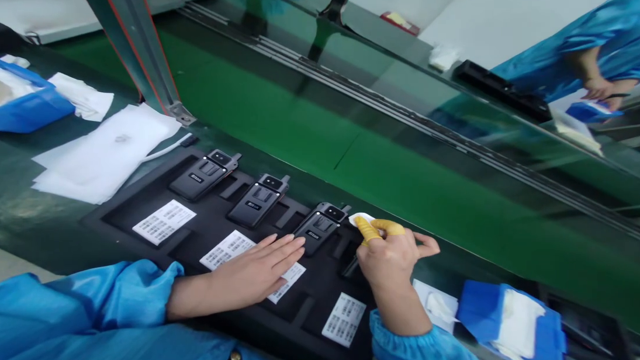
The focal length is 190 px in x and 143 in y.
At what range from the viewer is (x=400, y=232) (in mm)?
277

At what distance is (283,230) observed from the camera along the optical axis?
1.063 ft

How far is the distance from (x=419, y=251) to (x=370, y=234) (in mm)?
65

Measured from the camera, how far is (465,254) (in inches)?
19.53

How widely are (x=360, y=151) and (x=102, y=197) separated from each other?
1.838 ft

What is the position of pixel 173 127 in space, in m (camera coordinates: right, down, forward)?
(-0.288, -0.139, 0.324)

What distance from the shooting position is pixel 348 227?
13.89 inches

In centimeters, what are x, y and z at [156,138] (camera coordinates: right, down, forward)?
(-31.0, -10.6, 30.5)

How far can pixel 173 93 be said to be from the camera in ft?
0.999

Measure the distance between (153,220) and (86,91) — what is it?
369mm

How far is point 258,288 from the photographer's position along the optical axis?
0.221 metres

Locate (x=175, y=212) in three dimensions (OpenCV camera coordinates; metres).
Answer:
(-0.239, 0.072, 0.267)

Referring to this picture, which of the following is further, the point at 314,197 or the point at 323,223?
the point at 314,197

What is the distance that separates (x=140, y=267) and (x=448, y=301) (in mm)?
540

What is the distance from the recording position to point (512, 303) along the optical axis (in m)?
0.397

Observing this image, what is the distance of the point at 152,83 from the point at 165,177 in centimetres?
20.0

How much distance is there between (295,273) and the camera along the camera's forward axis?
0.305 meters

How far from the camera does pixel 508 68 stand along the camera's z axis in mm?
1211

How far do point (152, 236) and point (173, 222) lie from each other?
1.46 inches
